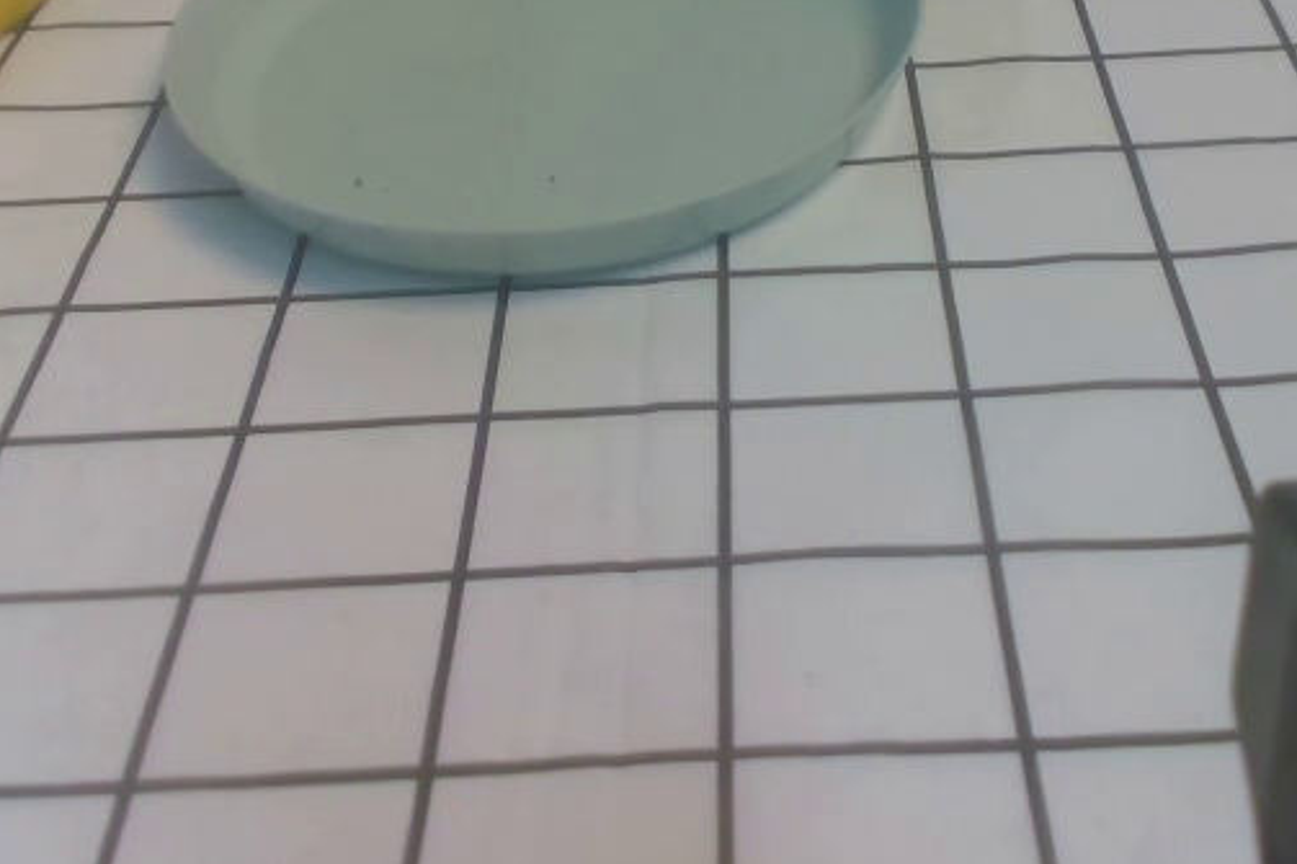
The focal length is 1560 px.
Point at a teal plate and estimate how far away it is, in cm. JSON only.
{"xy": [578, 52], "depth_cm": 42.5}
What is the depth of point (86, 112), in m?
0.414
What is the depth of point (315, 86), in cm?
41.4
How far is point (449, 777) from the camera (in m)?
0.266
